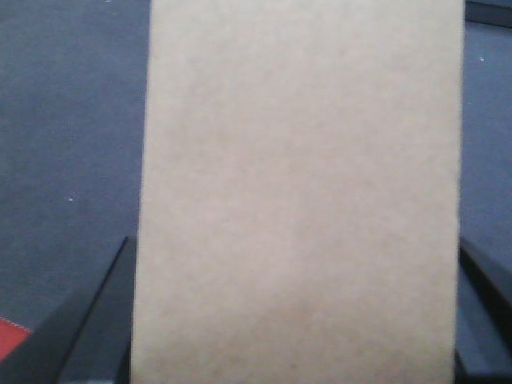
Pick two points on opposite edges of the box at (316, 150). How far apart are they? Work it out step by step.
Real size ~ 5.4 cm
Edge pixels: (144, 146), (460, 154)
Apparent size = sqrt((460 - 144)**2 + (154 - 146)**2) = 316 px
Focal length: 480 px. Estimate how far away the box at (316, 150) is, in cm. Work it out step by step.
Distance = focal length * real size / apparent size = 480 * 5.4 / 316 = 8.2 cm
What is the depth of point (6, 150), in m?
0.580
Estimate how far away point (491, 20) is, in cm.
96.1
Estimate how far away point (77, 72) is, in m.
0.737
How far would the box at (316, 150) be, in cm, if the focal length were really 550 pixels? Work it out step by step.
Distance = focal length * real size / apparent size = 550 * 5.4 / 316 = 9.4 cm
